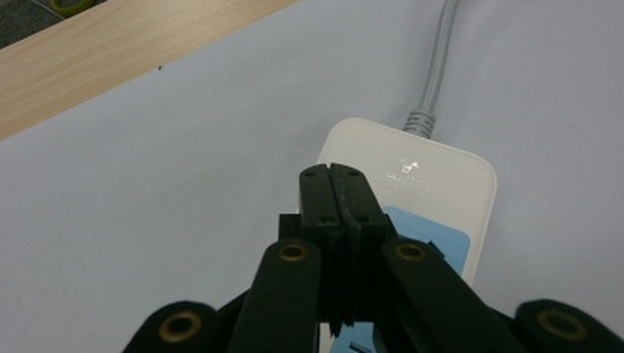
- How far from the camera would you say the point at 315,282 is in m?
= 0.064
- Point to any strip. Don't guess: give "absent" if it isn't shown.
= 436,183
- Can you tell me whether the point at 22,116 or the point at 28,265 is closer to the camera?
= point at 28,265
